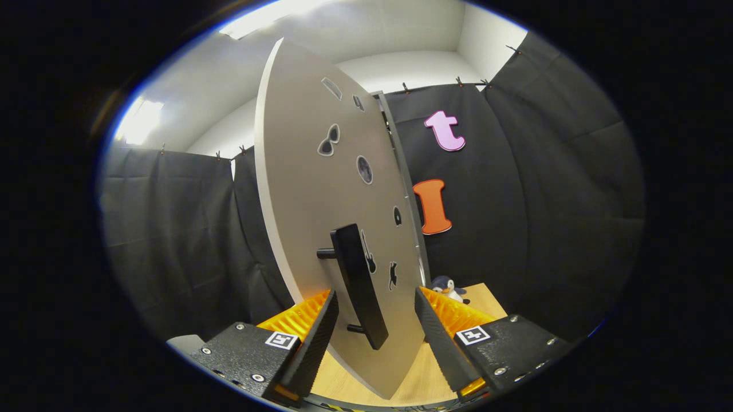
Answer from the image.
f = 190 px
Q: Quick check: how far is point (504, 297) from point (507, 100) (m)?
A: roughly 1.387 meters
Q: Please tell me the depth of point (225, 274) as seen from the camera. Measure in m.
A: roughly 0.927 meters
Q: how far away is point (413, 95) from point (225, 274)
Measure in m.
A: roughly 1.818 meters
